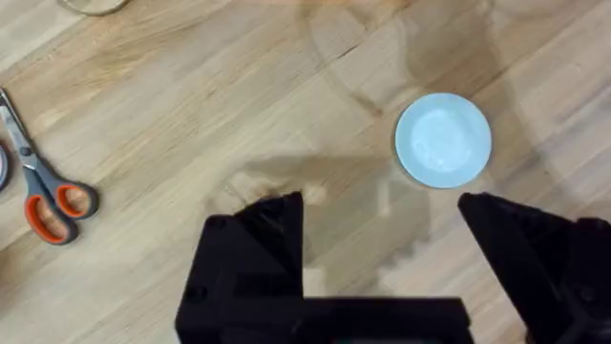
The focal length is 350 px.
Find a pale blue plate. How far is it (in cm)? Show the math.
Location: (442, 135)
Edges: (409, 106), (477, 174)
Size in the image = sqrt((477 - 409)^2 + (174 - 106)^2) = 96 px
True size ≈ 11.3 cm
Depth = focal length * true size / size in the image = 350 * 11.3 / 96 = 41.2 cm
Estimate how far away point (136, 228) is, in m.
0.417
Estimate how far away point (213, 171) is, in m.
0.421
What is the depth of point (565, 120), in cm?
42.6
